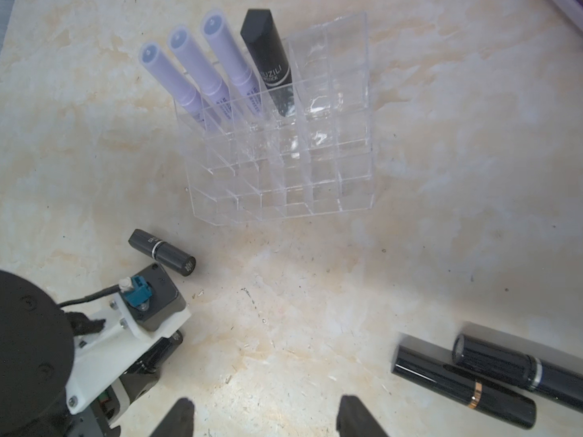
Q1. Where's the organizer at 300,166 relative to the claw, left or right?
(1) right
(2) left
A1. (1)

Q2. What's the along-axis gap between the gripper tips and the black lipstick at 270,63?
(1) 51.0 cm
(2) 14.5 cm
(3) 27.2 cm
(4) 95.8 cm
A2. (2)

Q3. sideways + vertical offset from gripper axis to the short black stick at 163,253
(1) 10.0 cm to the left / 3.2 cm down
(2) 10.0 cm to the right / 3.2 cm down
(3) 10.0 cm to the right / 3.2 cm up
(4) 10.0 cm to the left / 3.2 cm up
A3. (1)

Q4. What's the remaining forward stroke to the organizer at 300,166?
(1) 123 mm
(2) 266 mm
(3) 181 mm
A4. (3)

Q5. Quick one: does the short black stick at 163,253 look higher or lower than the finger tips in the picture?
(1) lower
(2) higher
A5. (2)

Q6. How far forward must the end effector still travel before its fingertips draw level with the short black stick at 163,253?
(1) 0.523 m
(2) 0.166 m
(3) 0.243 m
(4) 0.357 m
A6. (2)

